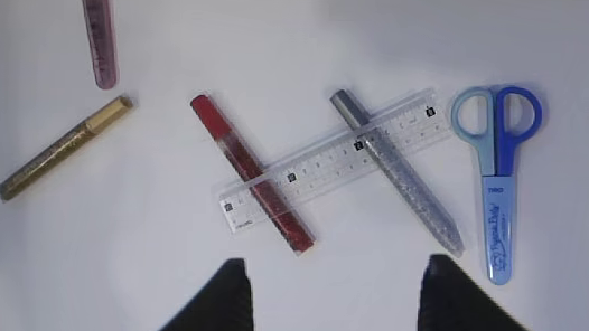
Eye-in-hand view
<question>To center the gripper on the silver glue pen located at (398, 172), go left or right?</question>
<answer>The answer is right.</answer>
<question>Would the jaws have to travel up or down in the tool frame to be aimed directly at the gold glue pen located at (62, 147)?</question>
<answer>To aim directly at the gold glue pen located at (62, 147), the end effector must shift, in its own frame, down.</answer>
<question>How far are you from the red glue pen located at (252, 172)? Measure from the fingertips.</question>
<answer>Distance is 26.0 cm.</answer>
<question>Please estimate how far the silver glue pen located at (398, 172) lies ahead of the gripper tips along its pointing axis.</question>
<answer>21.4 cm.</answer>
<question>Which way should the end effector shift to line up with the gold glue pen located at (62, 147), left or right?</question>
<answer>Left.</answer>
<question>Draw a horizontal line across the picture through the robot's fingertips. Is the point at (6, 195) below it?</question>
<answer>No.</answer>
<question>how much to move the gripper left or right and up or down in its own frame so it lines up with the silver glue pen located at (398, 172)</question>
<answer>The gripper should go 4.5 cm right and 8.1 cm down.</answer>
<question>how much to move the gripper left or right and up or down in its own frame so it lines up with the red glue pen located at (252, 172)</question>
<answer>The in-plane displacement from the gripper axis to the red glue pen located at (252, 172) amounts to 5.1 cm left and 9.2 cm down.</answer>
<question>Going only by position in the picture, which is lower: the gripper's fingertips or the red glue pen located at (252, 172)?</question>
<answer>The gripper's fingertips are lower in the picture.</answer>
